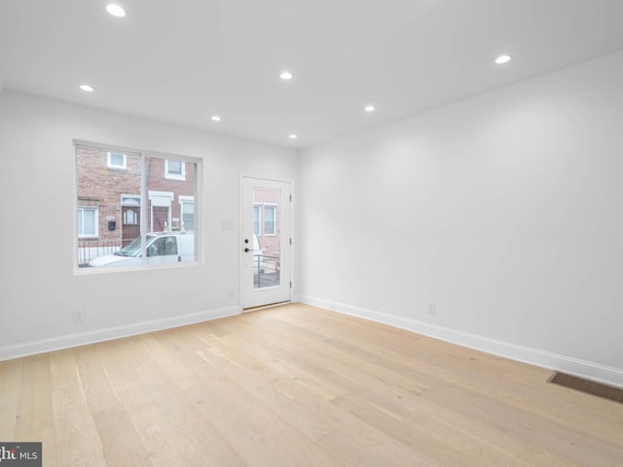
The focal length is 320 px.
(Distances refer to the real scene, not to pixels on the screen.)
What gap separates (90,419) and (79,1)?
2.78 m

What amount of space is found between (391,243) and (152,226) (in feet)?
10.6

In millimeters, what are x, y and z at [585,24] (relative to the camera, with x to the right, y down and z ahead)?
(1949, -1489, 2226)

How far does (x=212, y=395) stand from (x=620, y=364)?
11.1ft

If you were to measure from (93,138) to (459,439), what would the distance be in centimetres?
460

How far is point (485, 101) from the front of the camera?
336cm

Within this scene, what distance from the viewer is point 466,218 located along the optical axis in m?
3.55

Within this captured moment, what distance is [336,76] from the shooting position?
298 cm

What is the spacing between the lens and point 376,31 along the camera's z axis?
2.31 metres

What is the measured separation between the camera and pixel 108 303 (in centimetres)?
385

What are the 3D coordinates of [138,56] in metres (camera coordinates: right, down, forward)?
(-1.44, -1.48, 2.66)

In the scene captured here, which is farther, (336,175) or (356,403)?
(336,175)

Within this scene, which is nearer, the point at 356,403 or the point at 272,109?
the point at 356,403

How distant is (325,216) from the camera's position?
5243 millimetres

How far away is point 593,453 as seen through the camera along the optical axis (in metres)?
1.87

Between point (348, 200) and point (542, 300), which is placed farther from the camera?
point (348, 200)

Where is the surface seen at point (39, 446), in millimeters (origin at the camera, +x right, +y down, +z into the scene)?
(-1663, 1309, 1973)

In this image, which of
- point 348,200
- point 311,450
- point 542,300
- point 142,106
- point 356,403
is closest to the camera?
point 311,450

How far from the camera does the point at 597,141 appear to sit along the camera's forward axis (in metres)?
2.70

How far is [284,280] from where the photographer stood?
18.5ft

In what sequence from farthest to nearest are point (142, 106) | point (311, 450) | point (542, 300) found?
point (142, 106), point (542, 300), point (311, 450)

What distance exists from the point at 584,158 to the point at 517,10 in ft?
4.89

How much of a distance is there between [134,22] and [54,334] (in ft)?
10.7
